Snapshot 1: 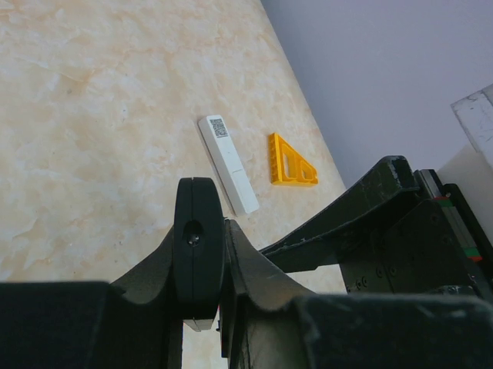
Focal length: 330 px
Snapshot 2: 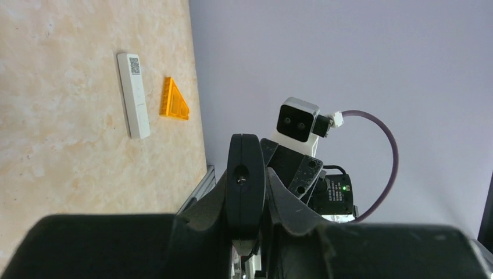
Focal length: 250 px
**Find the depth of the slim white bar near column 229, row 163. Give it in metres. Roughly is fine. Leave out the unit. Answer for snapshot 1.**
0.47

